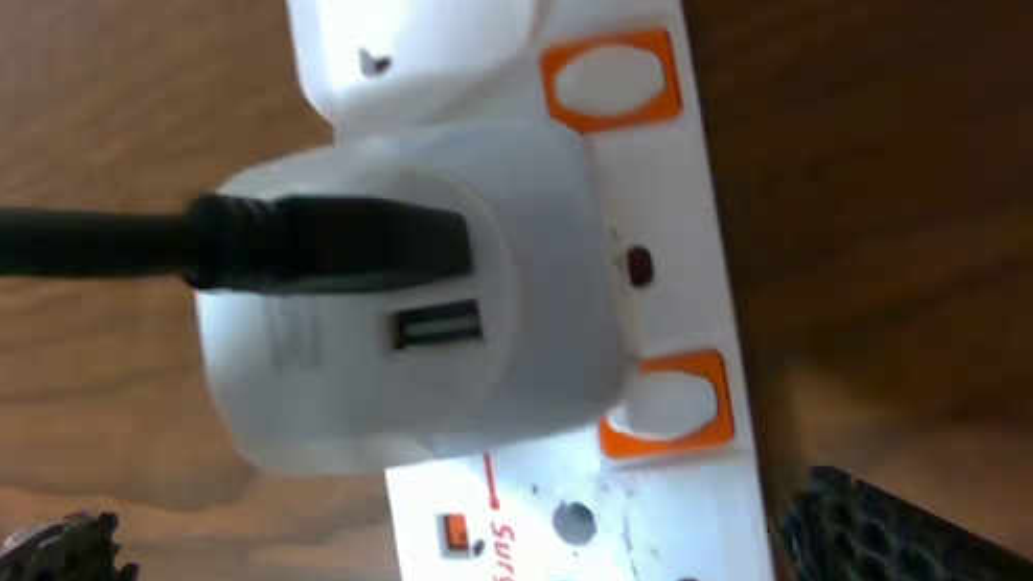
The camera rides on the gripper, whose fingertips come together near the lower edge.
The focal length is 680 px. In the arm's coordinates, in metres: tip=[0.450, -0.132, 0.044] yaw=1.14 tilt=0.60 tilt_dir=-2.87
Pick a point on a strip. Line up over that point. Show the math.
Strip: at (603, 556)
Spot straight below the gripper: (492, 501)
Error right in the picture: about 0.019 m
Error up in the picture: about -0.008 m
Picture right, in the arm's axes = (cos(yaw), sin(yaw)) = (cos(1.14), sin(1.14)) = (0.418, 0.909)
Picture up, in the arm's axes = (-sin(yaw), cos(yaw)) = (-0.909, 0.418)
Move = error right * picture right + error up * picture up = 0.019 * (0.418, 0.909) + (-0.008) * (-0.909, 0.418) = (0.015, 0.014) m
New position = tip + move = (0.450, -0.132) + (0.015, 0.014) = (0.465, -0.118) m
Distance to move = sqrt(0.015^2 + 0.014^2) = 0.021 m
Lined up already (within 0.02 m)? 0.021 >= 0.02, so no
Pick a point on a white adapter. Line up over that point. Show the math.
White adapter: at (415, 318)
Spot straight below the gripper: (492, 501)
Error right in the picture: about 0.000 m
Error up in the picture: about 0.033 m
Picture right, in the arm's axes = (cos(yaw), sin(yaw)) = (cos(1.14), sin(1.14)) = (0.418, 0.909)
Picture up, in the arm's axes = (-sin(yaw), cos(yaw)) = (-0.909, 0.418)
Move = error right * picture right + error up * picture up = 0.000 * (0.418, 0.909) + 0.033 * (-0.909, 0.418) = (-0.030, 0.014) m
New position = tip + move = (0.450, -0.132) + (-0.030, 0.014) = (0.420, -0.118) m
Distance to move = sqrt((-0.030)^2 + 0.014^2) = 0.033 m
Lined up already (within 0.02 m)? 0.033 >= 0.02, so no
